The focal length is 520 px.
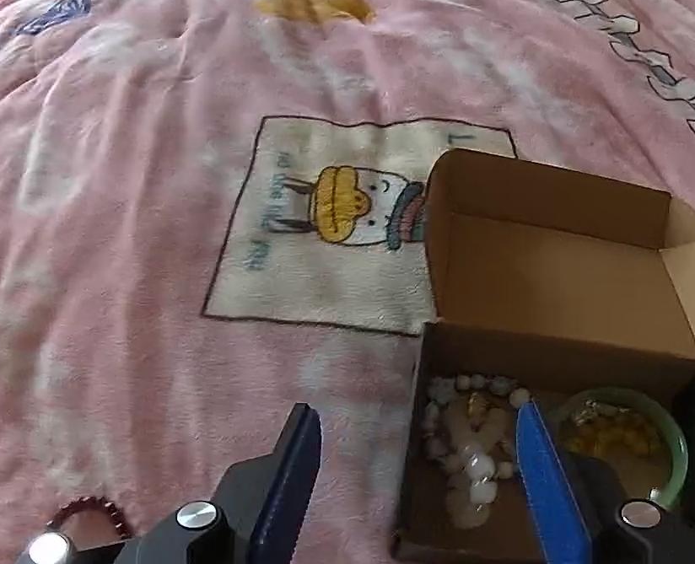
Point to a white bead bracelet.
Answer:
(472,463)

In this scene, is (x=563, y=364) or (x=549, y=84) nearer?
(x=563, y=364)

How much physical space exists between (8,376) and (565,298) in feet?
1.051

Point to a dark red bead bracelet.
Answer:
[97,505]

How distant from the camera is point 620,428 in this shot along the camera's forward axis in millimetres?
227

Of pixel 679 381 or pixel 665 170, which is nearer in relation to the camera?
pixel 679 381

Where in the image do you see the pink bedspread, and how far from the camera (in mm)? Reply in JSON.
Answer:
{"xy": [164, 135], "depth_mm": 361}

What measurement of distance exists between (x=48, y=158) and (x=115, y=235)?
13.9cm

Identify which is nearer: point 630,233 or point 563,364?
point 563,364

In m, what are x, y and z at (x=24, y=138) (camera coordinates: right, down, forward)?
(-0.294, -0.128, 0.389)

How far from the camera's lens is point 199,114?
37.9 centimetres

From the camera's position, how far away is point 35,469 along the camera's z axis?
0.231 metres

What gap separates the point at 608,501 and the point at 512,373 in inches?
6.62

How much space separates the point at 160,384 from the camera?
24.7 centimetres

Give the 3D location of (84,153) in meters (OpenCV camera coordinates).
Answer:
(-0.207, -0.099, 0.359)

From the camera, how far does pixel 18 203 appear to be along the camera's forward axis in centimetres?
33.6

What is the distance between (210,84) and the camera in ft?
1.328

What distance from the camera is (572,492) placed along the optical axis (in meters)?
0.081

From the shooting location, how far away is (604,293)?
0.258 m

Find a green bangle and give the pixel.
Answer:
[678,453]

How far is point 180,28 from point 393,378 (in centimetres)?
43.9
